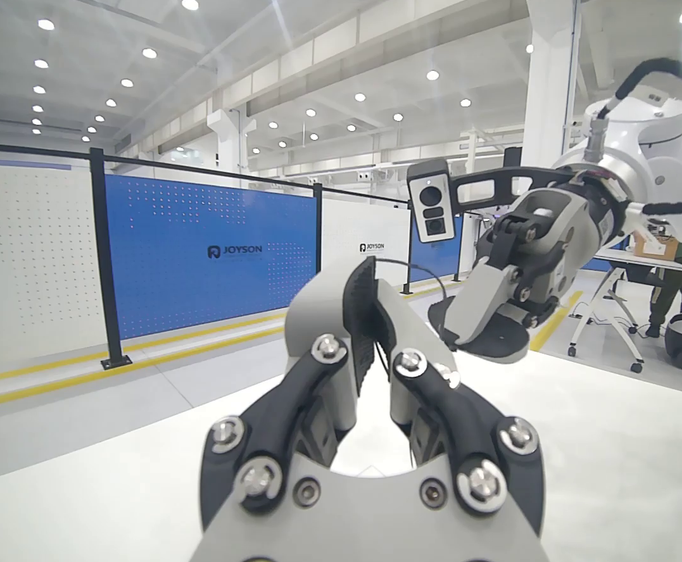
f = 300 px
How far from the camera would you say the spot at pixel [274, 13] is? Reply in plain English. 11.8 ft or so.
The spot at pixel [115, 11] is how far from the spot at pixel [89, 422]? Reply in plain English. roughly 15.1 ft
What is the depth value of the spot at pixel [89, 422]? Reply in plain English. I'd estimate 4.2 ft.
Find the distance between the spot at pixel [115, 11] and the camera. Reply in plain English. About 11.3 ft.
